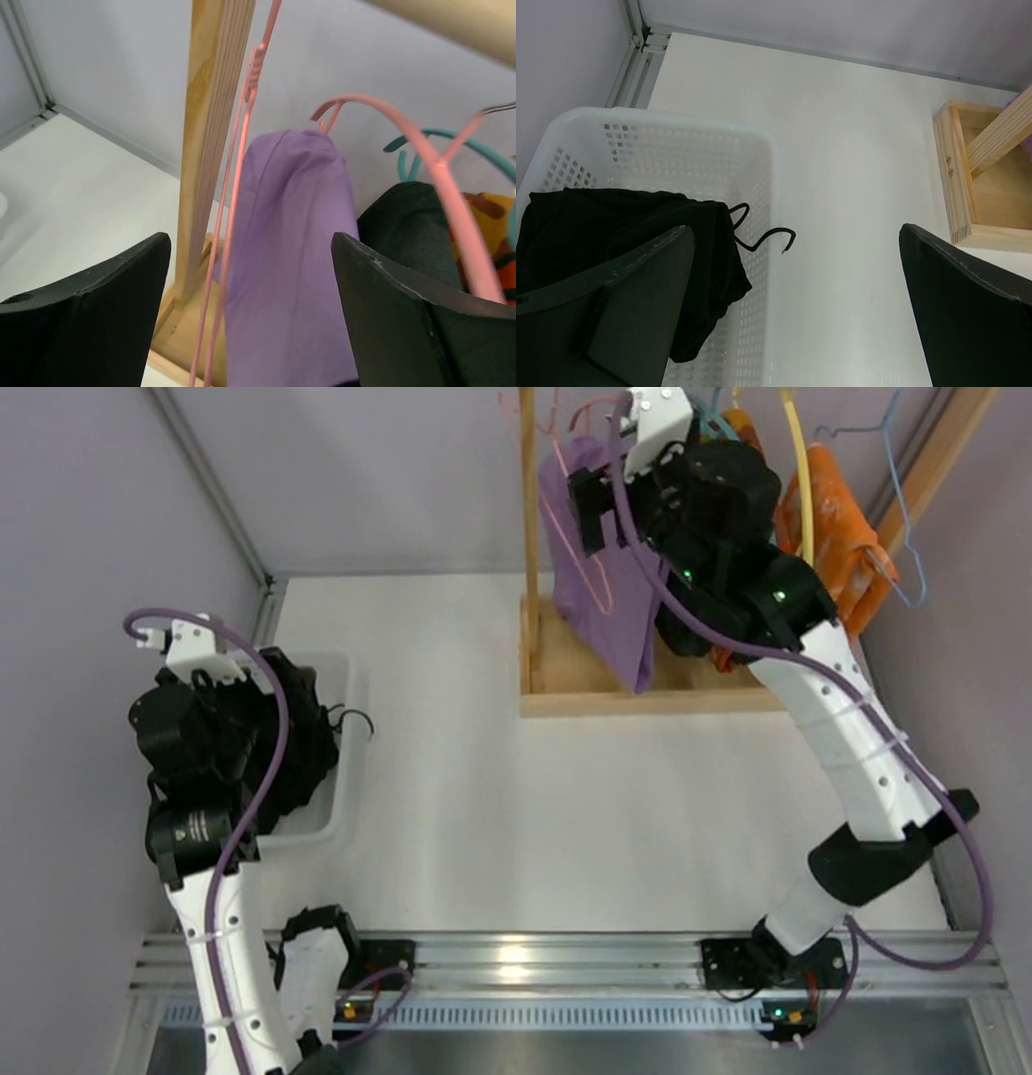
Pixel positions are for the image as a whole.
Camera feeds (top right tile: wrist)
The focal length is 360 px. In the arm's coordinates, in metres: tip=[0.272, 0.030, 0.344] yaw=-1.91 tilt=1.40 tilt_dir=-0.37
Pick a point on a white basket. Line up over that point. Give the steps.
White basket: at (761, 154)
Going straight down, the gripper lands at: (759, 328)
Offset right in the picture ≈ -0.008 m
Offset up in the picture ≈ 0.201 m
Picture right, in the arm's axes = (cos(yaw), sin(yaw)) = (cos(-1.91), sin(-1.91)) = (-0.333, -0.943)
Picture up, in the arm's axes = (-sin(yaw), cos(yaw)) = (0.943, -0.333)
Move = offset right × picture right + offset up × picture up = -0.008 × (-0.333, -0.943) + 0.201 × (0.943, -0.333) = (0.192, -0.059) m
Goal = tip + move = (0.272, 0.030) + (0.192, -0.059) = (0.464, -0.029) m
Distance to move = √(0.192² + (-0.059)²) = 0.201 m
Lined up already (within 0.02 m)? 0.201 ≥ 0.02, so no
